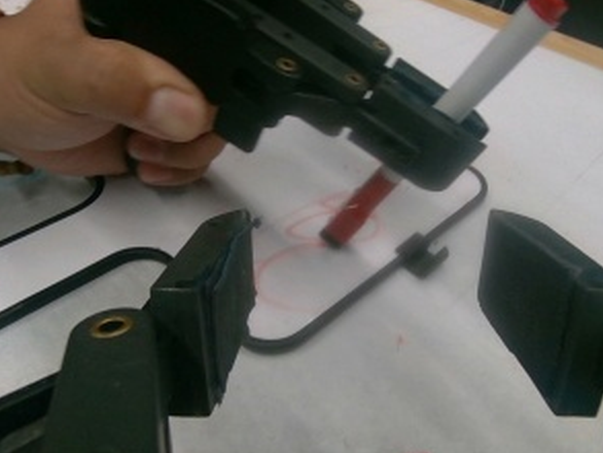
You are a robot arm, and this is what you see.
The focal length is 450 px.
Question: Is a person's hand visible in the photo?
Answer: Yes, a hand is visible at the upper left.

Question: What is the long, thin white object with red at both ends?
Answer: A marker

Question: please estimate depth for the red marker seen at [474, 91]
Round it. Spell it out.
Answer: Thirteen centimetres

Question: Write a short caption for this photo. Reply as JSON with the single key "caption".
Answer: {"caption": "A hand steadies a black gripper holding a marker over a white surface with red scribbles"}

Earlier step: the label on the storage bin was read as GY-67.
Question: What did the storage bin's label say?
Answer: GY-67

